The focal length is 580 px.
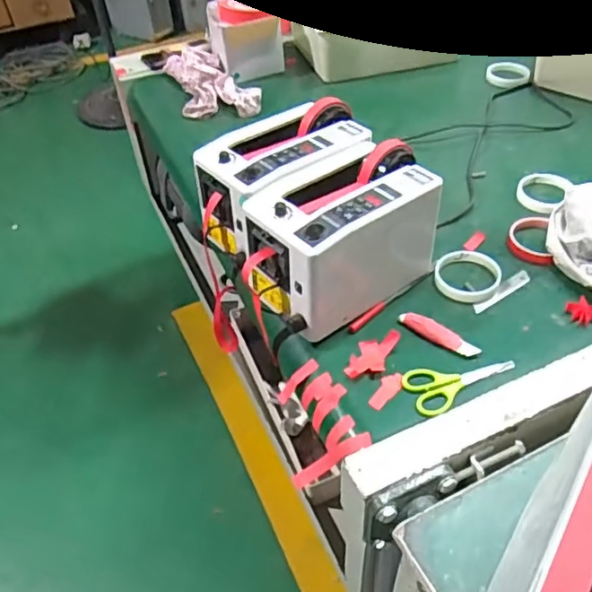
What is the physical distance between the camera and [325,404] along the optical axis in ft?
2.176

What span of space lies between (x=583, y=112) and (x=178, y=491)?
3.894ft

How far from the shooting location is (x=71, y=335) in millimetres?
1747

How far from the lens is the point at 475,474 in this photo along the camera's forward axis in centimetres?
58.9

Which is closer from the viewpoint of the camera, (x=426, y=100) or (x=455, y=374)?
(x=455, y=374)

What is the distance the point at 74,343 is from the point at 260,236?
4.058 feet

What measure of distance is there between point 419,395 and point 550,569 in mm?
421

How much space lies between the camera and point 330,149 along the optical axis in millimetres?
749

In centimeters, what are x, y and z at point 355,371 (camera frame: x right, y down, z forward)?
(6.8, 8.7, 66.8)

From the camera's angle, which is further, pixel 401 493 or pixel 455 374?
pixel 455 374

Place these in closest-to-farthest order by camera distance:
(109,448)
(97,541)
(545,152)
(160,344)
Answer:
(545,152) → (97,541) → (109,448) → (160,344)

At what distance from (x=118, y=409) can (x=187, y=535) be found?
0.397 metres

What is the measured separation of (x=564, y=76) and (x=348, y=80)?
42.0 cm

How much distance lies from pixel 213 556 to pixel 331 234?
968 mm

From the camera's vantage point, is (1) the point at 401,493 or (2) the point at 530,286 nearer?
(1) the point at 401,493

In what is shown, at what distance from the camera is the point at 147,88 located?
1.281m

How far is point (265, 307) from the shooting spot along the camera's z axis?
73.9cm

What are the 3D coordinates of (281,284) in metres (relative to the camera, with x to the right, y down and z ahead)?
(-0.017, -0.013, 0.688)

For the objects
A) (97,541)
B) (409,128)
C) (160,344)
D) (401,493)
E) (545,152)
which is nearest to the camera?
(401,493)

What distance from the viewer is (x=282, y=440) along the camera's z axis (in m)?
0.962

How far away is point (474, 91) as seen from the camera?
1186mm

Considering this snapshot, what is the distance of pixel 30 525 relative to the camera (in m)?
1.316

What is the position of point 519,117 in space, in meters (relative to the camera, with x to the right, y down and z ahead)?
(0.421, -0.335, 1.097)
